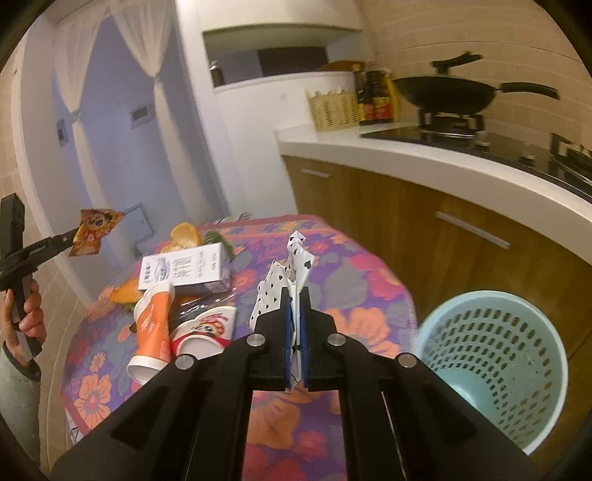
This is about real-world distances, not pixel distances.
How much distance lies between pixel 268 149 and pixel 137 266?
58.4 centimetres

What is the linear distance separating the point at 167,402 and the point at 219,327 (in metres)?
0.178

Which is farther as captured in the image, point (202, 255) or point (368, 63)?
point (368, 63)

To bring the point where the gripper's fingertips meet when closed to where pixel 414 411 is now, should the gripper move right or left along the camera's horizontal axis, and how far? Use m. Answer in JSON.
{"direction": "right", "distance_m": 0.032}

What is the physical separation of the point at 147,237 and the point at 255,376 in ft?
7.606

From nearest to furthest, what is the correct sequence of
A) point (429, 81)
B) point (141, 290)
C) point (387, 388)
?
point (387, 388), point (141, 290), point (429, 81)

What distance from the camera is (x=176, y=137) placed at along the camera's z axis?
0.876 meters

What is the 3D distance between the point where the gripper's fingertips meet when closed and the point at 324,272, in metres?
0.167

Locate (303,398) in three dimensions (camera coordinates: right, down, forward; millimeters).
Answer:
(8, 134, 161)

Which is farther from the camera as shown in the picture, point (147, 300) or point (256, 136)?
point (256, 136)

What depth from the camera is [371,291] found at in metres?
0.246

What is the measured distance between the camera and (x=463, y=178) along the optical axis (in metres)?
0.252

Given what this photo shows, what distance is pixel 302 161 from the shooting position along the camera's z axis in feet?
2.312

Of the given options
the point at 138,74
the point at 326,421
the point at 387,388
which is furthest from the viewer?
the point at 138,74

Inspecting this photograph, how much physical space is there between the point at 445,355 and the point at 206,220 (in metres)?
1.115

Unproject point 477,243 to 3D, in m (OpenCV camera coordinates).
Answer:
(0.295, 0.004, 0.281)

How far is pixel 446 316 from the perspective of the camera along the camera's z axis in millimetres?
255

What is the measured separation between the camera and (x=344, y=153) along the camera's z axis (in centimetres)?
49.0

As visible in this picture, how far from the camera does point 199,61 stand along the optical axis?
0.528 m

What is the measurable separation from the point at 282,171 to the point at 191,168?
471 millimetres

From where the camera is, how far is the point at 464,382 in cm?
30.5

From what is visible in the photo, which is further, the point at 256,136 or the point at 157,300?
the point at 256,136

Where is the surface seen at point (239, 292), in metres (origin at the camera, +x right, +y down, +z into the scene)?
(-0.075, 0.070, 0.299)

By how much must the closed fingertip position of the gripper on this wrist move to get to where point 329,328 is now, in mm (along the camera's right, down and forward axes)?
(13, 0, -40)

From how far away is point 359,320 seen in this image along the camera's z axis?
0.712 feet

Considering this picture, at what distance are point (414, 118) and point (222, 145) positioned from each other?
2.624 feet

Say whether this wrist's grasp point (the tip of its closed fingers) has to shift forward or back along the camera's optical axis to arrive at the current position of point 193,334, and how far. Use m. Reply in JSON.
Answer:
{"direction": "forward", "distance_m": 0.059}
